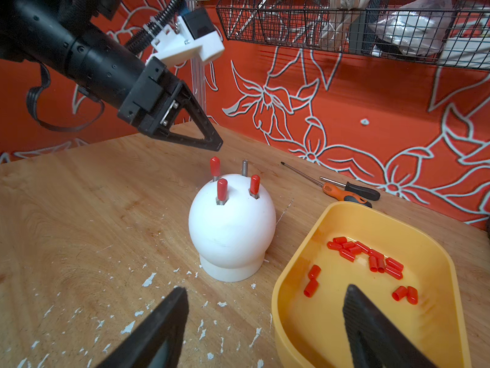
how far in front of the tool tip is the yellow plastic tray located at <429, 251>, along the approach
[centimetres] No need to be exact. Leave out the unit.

16

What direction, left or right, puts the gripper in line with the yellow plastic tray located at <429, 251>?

right

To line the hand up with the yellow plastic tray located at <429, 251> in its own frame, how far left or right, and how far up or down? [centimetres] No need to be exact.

right by 23 / down by 13

